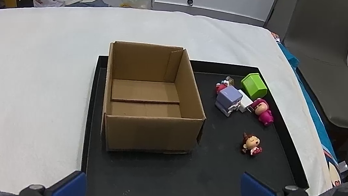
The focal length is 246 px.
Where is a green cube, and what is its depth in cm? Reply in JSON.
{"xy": [254, 85], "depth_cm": 51.0}
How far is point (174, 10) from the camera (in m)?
1.585
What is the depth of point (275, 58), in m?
0.657
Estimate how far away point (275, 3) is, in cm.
149.4
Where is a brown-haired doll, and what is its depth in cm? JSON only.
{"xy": [251, 142], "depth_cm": 42.3}
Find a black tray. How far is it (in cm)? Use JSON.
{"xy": [167, 185], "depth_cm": 37.3}
